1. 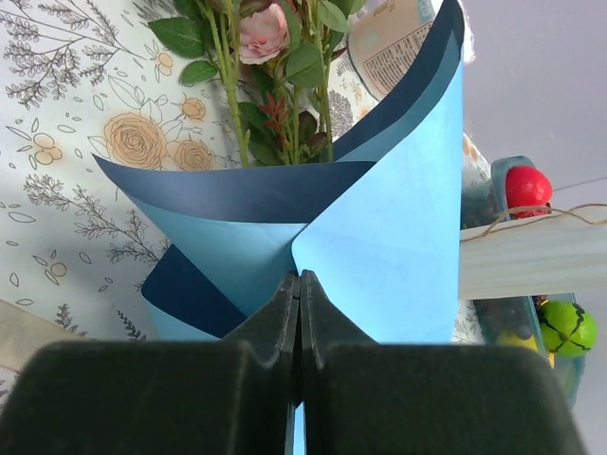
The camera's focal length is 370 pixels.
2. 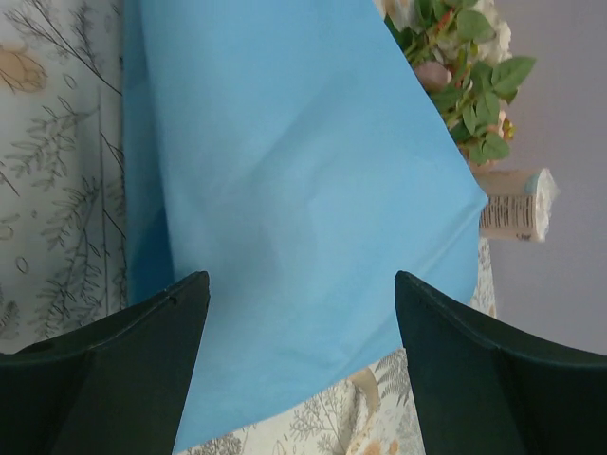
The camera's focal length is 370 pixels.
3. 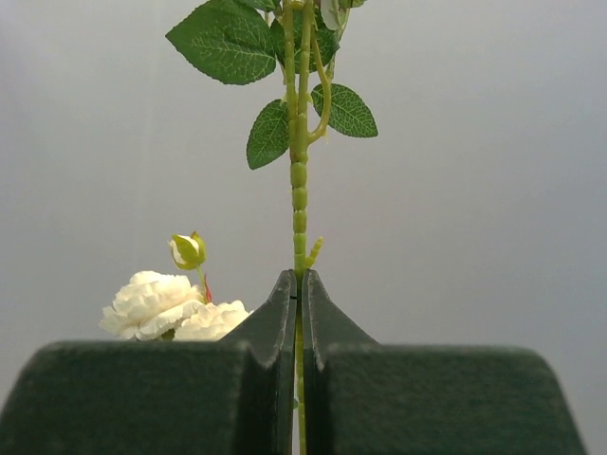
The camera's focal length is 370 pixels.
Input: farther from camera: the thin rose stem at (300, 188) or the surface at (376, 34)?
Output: surface at (376, 34)
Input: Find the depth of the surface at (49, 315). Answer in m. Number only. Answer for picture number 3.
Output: 0.634
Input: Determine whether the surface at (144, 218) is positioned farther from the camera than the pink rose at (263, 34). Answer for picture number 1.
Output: no
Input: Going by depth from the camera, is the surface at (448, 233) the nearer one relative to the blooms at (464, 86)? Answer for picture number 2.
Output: yes
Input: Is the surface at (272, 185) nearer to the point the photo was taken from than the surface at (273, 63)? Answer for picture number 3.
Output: no
